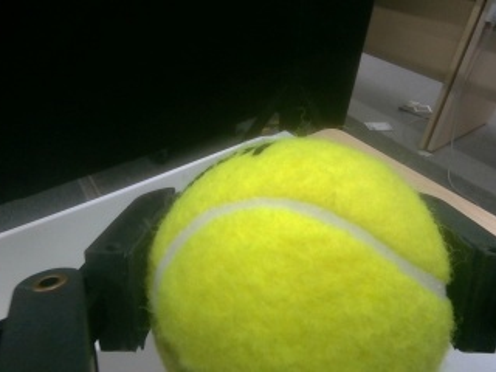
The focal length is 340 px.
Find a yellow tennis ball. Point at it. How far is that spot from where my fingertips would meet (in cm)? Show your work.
Where the fingertips would meet: pixel (281, 205), depth ≈ 11.2 cm
Yellow tennis ball: pixel (298, 279), depth ≈ 4.8 cm
Ahead = object depth - fingertip depth = 4.8 - 11.2 = -6.4 cm
Right of the fingertips ≈ -0.3 cm
Down from the fingertips ≈ 0.7 cm
Distance = √(ahead² + right² + down²) = √((-6.4)² + (-0.3)² + 0.7²) = 6.4 cm
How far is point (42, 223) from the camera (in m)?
0.194
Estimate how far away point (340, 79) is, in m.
1.291
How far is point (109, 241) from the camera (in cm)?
6.1
